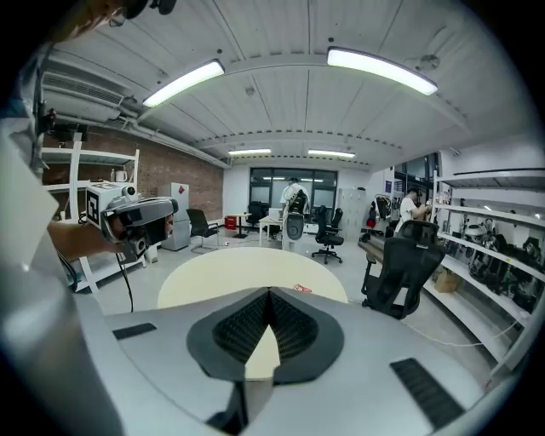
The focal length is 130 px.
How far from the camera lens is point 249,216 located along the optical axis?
5025 mm

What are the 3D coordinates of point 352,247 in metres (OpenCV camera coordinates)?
(2.573, 0.725, 3.589)

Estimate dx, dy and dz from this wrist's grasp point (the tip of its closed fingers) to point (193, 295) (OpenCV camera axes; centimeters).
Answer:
(-35.0, 28.6, 40.6)

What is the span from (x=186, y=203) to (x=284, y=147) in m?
3.33

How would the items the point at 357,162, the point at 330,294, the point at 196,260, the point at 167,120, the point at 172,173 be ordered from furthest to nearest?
the point at 357,162
the point at 172,173
the point at 167,120
the point at 196,260
the point at 330,294

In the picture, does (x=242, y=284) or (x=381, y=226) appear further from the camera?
(x=381, y=226)

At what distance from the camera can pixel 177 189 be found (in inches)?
95.92

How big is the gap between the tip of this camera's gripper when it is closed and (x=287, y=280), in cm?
66.9

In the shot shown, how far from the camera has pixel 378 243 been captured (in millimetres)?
3419

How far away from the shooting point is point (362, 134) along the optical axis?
225.8 cm

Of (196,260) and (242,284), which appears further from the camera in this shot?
(196,260)

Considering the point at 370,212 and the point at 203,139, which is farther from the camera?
the point at 370,212

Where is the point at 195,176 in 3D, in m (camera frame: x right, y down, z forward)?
(-2.369, -1.521, 3.672)

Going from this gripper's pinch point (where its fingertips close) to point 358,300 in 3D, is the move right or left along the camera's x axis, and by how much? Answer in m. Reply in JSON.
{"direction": "right", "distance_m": 1.229}

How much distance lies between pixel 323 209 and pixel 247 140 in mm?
2568

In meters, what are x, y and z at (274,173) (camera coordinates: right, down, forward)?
(0.214, -2.111, 5.141)

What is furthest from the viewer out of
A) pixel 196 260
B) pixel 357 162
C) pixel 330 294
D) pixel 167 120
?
pixel 357 162

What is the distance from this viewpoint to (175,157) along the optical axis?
9.228 ft

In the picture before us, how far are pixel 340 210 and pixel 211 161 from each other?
4.68m

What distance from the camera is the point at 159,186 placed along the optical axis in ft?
8.12

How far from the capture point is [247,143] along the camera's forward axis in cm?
355.4

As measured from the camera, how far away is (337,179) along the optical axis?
180.10 inches

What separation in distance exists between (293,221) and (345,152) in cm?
242.0

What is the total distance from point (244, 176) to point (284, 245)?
3.87m

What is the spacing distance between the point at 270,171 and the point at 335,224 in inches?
129.05

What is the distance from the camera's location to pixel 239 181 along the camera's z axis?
525.1 cm

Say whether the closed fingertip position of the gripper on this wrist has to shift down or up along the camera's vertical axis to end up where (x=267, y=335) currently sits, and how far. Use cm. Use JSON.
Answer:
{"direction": "down", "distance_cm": 33.2}
